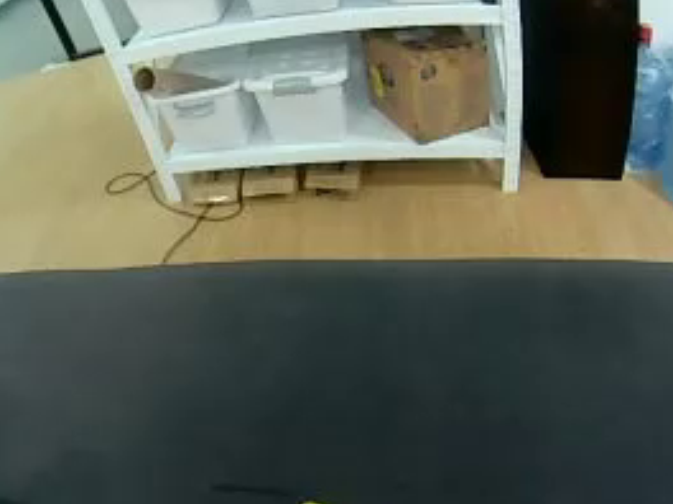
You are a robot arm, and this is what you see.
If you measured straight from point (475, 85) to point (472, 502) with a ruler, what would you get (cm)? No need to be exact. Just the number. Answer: 139
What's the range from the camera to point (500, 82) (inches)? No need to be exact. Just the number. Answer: 58
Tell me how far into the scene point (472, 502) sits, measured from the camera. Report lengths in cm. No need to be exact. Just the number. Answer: 25
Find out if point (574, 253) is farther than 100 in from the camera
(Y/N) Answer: N.
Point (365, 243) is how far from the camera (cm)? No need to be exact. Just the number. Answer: 147
